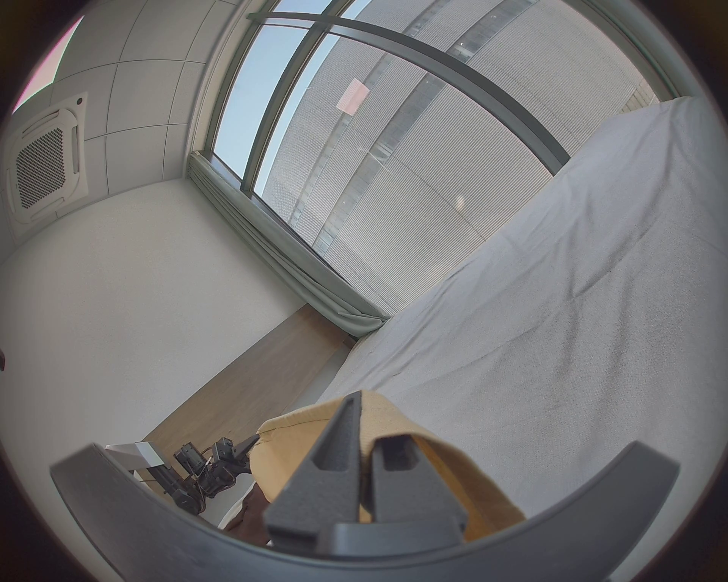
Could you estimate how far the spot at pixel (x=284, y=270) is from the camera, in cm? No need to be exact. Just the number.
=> 134
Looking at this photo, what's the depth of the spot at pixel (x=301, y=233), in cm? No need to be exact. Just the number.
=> 144
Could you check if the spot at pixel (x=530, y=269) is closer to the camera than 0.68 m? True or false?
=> True.
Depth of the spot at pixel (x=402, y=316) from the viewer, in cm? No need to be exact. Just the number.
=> 104
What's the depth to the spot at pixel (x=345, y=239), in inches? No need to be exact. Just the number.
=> 51
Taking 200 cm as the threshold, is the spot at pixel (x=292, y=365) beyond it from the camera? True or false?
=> False.
